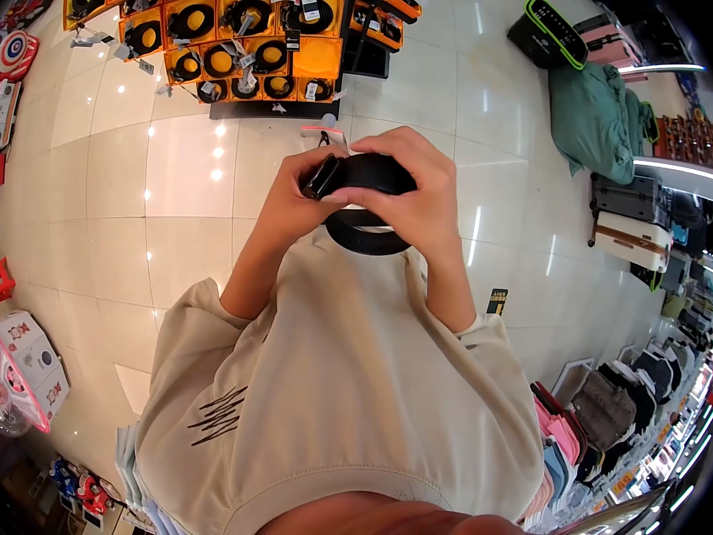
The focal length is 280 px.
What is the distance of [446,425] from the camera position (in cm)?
21.1

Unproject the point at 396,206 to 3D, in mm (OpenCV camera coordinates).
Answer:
(36, -54, 238)

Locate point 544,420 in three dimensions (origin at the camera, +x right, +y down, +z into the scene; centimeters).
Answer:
(116.7, 89.8, 118.3)

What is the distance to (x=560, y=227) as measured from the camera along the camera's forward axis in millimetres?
1683

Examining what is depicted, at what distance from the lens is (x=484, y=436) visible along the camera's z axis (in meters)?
0.209

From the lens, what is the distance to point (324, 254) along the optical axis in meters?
0.458

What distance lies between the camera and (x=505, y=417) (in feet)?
0.777

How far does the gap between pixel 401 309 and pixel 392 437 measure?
8.28 inches

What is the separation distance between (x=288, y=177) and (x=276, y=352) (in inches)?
6.60

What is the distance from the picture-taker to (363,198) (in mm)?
236

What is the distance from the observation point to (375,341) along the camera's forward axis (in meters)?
0.296

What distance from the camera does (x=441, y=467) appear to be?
172 millimetres

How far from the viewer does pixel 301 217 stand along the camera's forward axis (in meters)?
0.265

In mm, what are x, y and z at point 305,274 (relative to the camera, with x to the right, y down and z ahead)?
(-76, 10, 408)
